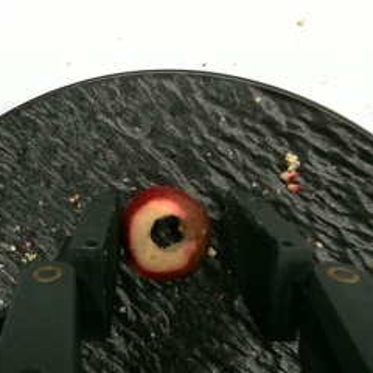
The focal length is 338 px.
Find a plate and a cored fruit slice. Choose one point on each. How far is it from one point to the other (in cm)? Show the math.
Plate: pixel (297, 123), depth ~ 10.8 cm
Cored fruit slice: pixel (167, 232), depth ~ 10.2 cm
Offset in the image plane ~ 5.4 cm
Depth offset = 10.8 - 10.2 = 0.6 cm
Straight-line distance = sqrt(offset in the image plane**2 + depth offset**2) = sqrt(5.4**2 + 0.6**2) = 5.4 cm
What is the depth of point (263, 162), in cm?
11.1
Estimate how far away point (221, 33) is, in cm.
13.9
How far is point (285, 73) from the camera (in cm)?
13.3
